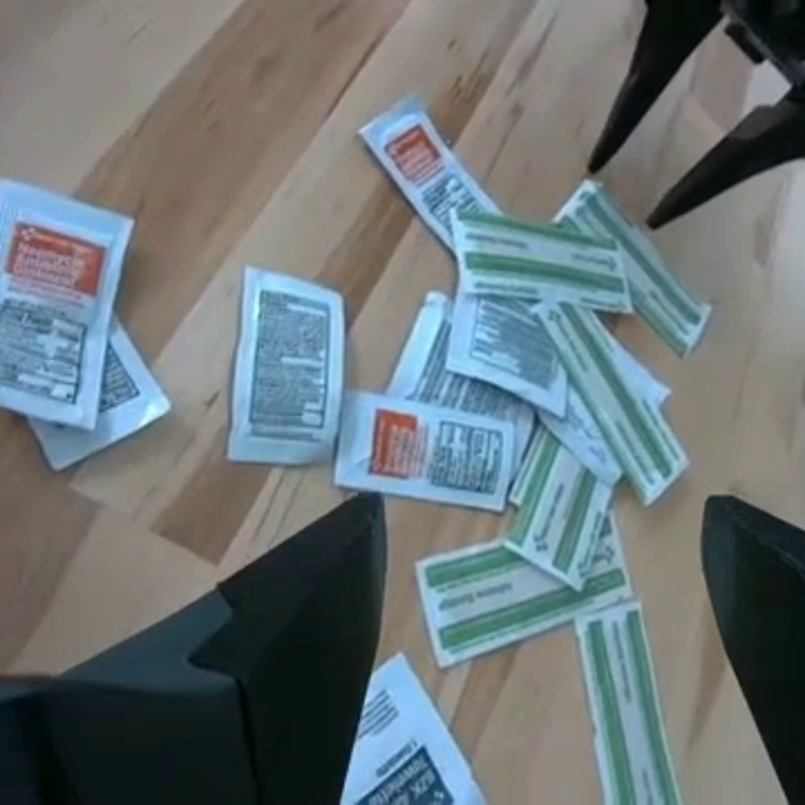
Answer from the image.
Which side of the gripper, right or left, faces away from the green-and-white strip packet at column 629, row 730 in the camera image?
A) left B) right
A

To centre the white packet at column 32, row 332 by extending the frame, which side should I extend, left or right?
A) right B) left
B

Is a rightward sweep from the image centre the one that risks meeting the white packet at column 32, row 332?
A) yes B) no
B

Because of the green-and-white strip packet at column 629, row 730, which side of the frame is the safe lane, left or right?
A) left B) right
A

